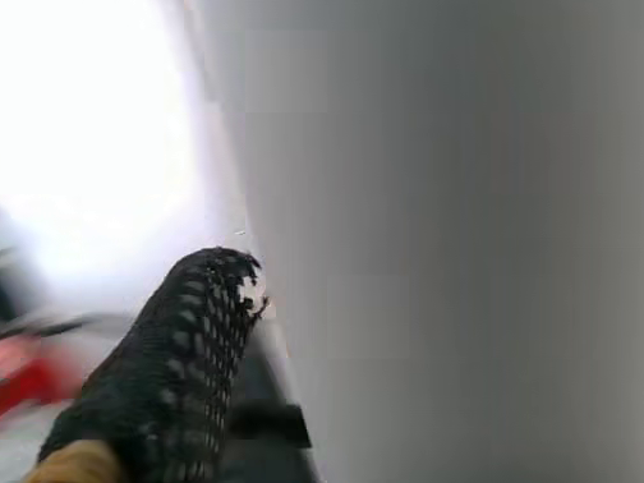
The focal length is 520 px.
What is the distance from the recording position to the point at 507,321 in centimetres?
5.0

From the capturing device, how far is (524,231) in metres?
0.046

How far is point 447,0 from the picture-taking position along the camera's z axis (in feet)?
0.130

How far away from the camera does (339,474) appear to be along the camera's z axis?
62 millimetres

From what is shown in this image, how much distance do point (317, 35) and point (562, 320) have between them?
3.6 cm

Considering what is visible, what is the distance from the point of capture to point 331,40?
43 mm

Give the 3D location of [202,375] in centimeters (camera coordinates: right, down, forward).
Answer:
(-1.6, 1.8, 6.7)

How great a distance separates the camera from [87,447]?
0.216ft

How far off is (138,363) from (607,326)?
55mm

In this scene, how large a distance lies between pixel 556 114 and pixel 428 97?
1.1 centimetres

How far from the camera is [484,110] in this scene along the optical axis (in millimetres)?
42

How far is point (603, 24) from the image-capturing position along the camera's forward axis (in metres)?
0.041

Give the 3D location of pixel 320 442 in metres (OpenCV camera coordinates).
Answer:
(0.000, 0.025, 0.062)

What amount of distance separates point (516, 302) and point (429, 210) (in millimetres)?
13

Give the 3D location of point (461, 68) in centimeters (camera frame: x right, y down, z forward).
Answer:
(1.1, -1.4, 4.1)

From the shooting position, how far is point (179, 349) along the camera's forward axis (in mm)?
66
